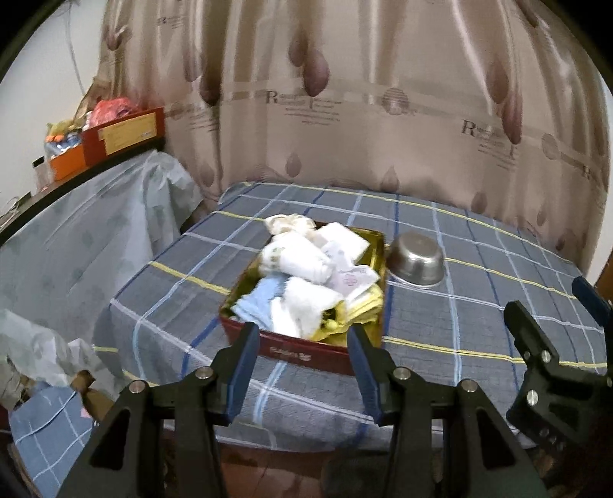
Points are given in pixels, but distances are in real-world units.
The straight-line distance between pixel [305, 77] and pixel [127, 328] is 0.677 m.
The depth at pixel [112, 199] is 0.581 m.
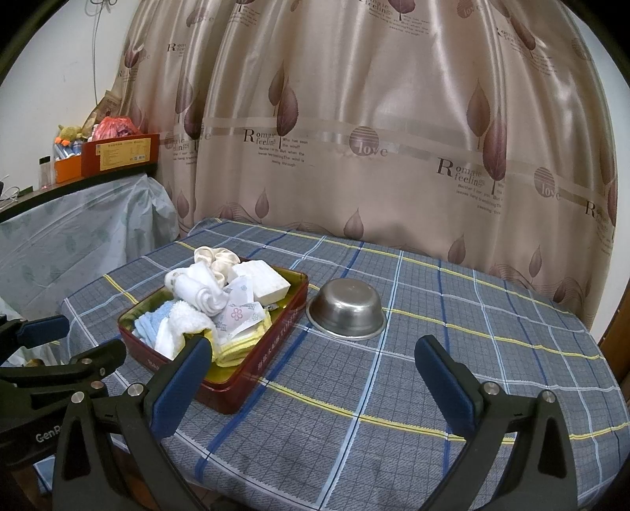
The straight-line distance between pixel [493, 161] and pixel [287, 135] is 0.511 m.
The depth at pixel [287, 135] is 0.563 m.
